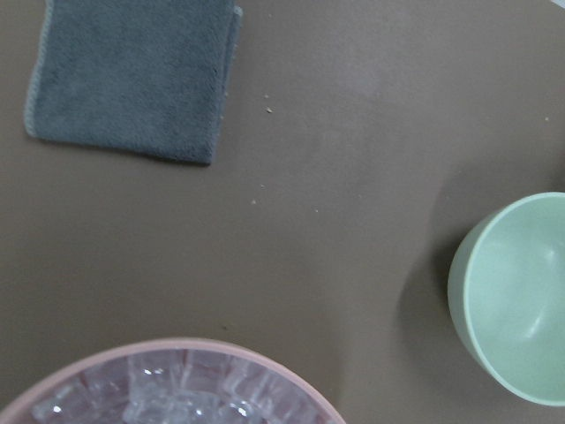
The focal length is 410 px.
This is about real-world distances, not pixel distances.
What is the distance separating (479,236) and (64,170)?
0.904 feet

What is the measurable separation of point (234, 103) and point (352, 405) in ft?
0.766

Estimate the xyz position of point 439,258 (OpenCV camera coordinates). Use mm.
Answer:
(119, 36, 311)

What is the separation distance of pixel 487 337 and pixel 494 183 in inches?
4.66

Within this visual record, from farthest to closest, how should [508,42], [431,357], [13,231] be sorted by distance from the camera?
1. [508,42]
2. [431,357]
3. [13,231]

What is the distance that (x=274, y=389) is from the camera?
0.746 ft

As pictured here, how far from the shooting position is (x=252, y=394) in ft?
0.753

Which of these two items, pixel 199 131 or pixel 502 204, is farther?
pixel 502 204

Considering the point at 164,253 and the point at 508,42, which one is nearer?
the point at 164,253

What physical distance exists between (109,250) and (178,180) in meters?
0.066

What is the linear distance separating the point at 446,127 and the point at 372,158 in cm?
6.5

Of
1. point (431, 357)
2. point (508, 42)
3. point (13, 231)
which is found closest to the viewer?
point (13, 231)

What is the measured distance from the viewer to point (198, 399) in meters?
0.229

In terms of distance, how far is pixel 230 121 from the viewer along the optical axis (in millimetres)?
295

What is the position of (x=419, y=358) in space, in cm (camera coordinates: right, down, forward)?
(10.1, 11.0, 30.3)

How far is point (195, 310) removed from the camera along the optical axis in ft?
0.929

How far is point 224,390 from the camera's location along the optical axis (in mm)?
229

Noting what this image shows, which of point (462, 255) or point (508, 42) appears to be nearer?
point (462, 255)

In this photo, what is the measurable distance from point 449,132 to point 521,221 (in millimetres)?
84

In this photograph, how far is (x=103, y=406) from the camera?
0.216 meters

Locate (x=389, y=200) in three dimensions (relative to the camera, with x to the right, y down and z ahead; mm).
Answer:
(80, -7, 309)

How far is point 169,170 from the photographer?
0.942 feet

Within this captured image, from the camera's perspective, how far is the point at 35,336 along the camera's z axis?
0.877ft
